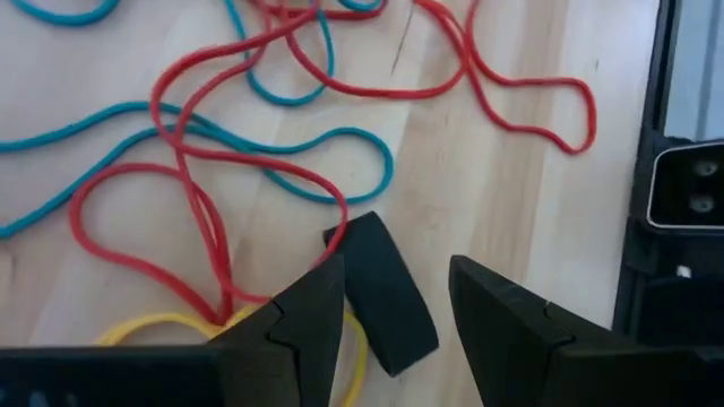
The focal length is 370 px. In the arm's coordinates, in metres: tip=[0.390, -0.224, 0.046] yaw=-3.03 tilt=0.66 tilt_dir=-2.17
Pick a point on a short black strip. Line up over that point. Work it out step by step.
Short black strip: at (379, 295)
Going straight down, the gripper lands at: (379, 269)
Gap right in the picture ≈ 0.001 m
Gap up in the picture ≈ -0.008 m
Picture right, in the arm's axes = (cos(yaw), sin(yaw)) = (cos(-3.03), sin(-3.03)) = (-0.994, -0.111)
Picture up, in the arm's axes = (-sin(yaw), cos(yaw)) = (0.111, -0.994)
Move = gap right × picture right + gap up × picture up = 0.001 × (-0.994, -0.111) + (-0.008) × (0.111, -0.994) = (-0.002, 0.008) m
New position = tip + move = (0.390, -0.224) + (-0.002, 0.008) = (0.388, -0.216) m
Distance to move = √((-0.002)² + 0.008²) = 0.008 m
Lined up to begin with (within 0.02 m)? 0.008 < 0.02, so yes
